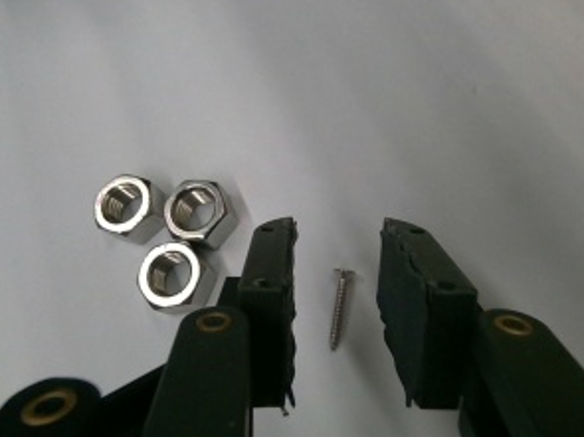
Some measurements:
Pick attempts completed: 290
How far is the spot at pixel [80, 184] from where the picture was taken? 6.5in
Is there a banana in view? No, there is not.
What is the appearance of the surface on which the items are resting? A plain, light grey surface.
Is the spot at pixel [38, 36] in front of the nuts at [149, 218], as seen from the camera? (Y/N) N
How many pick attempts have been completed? A total of 290 pick attempts have been completed.
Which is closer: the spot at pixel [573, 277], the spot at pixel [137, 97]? The spot at pixel [573, 277]
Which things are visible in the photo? Three metal hex nuts, a small screw and two dark gripper fingers are visible.
